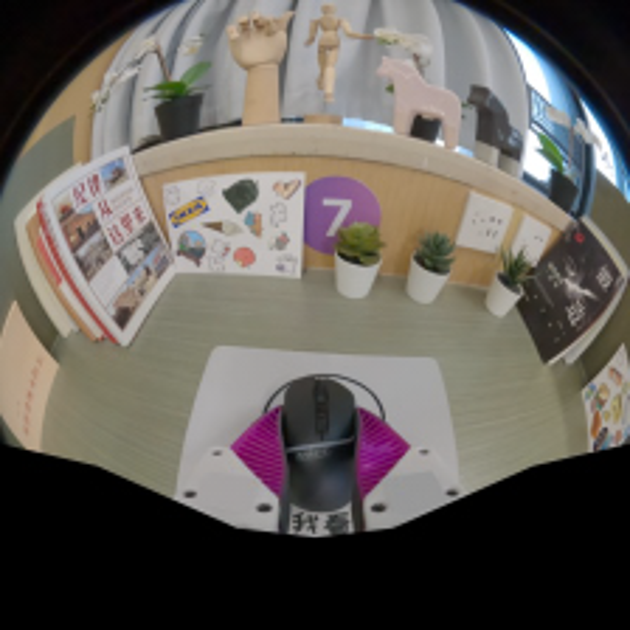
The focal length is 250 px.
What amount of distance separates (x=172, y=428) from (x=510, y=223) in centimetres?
50.5

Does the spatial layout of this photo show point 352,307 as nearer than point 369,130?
No

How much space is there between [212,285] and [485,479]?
16.53 inches

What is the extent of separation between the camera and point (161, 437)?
0.180m

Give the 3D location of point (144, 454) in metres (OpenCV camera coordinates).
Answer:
(-0.167, 0.137, 0.163)

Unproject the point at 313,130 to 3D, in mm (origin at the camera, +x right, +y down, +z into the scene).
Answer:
(-2, -205, 219)

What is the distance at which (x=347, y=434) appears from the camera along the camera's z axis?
117 mm

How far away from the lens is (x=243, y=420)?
203mm

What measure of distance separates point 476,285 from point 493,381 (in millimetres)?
191

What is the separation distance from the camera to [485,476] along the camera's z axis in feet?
0.511

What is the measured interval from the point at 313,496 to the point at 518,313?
16.91 inches

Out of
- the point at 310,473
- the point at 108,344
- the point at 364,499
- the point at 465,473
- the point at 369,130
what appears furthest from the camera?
the point at 108,344

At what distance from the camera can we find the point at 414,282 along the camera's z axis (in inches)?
12.11

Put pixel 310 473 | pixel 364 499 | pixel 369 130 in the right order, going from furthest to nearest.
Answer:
pixel 369 130, pixel 310 473, pixel 364 499

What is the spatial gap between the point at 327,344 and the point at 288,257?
5.33 inches

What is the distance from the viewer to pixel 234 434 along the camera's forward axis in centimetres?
19.3

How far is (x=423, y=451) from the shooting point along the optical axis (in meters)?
0.090

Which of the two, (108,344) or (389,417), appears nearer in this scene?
(389,417)

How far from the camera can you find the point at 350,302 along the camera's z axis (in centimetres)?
31.7

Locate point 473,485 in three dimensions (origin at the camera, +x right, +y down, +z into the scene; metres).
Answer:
(0.154, 0.167, 0.152)

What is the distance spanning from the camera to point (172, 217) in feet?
0.969

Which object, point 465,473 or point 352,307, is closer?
point 465,473

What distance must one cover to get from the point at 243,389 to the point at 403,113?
418mm
